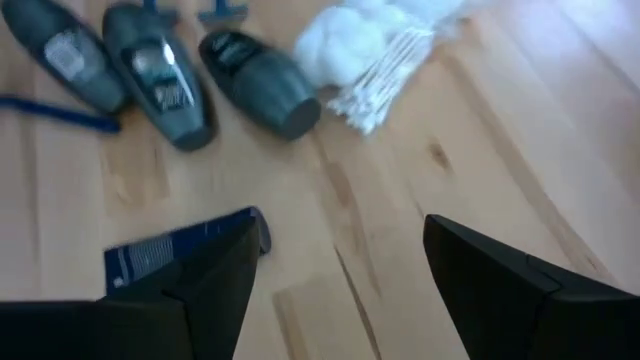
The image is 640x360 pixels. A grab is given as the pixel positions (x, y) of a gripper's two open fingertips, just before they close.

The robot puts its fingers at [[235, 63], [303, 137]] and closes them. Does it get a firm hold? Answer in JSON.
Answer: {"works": false, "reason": "too_narrow"}

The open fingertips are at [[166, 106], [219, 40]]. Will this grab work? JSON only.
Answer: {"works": false, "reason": "slips"}

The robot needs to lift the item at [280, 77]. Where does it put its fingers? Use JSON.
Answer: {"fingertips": [[212, 125], [295, 53]]}

